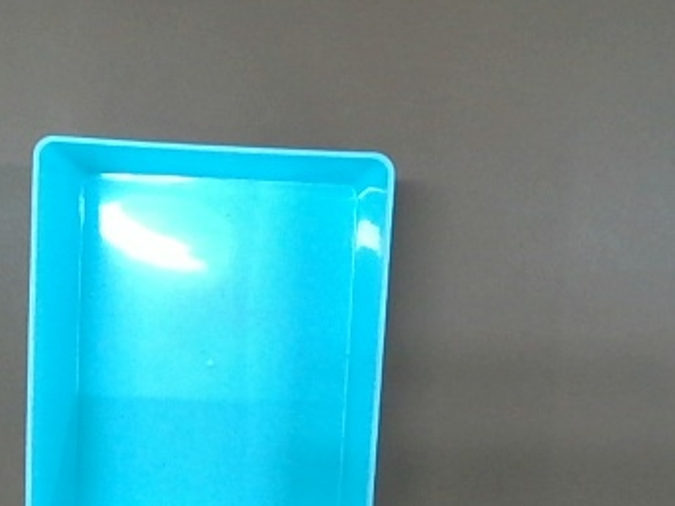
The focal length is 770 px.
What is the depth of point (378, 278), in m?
0.54
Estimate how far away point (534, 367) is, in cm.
63.3
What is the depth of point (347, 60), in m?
0.60
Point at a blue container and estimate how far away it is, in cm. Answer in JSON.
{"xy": [213, 278], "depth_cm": 61.9}
